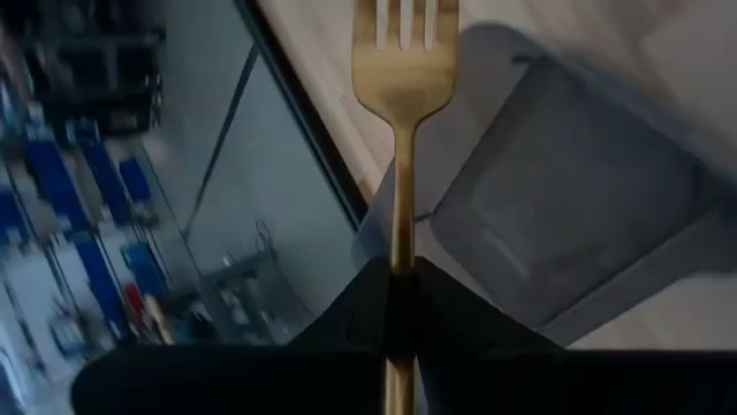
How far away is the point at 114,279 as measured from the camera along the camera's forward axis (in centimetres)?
389.4

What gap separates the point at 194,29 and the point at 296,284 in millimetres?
1956

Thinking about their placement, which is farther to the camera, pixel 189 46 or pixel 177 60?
pixel 177 60

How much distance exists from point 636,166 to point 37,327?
187.98 inches

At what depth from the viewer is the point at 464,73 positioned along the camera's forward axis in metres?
0.257

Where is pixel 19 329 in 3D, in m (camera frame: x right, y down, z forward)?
(-3.258, 1.087, 3.422)

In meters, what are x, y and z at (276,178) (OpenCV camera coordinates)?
(-0.586, -0.209, 2.326)

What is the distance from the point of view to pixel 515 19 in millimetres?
222

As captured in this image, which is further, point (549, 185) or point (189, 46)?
point (189, 46)

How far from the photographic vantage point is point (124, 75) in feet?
11.265

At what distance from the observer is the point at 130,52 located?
131.16 inches

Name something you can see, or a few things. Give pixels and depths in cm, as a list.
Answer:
- all-gold fork (402, 69): 9.5 cm
- grey tray (576, 208): 22.9 cm

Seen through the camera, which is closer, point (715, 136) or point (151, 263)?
point (715, 136)

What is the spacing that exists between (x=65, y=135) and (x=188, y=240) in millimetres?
1518

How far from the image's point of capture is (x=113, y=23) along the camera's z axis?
3.221 meters

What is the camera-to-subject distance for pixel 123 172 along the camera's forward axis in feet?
13.799

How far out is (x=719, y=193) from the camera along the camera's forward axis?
0.582 feet

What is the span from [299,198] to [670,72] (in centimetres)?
208.5
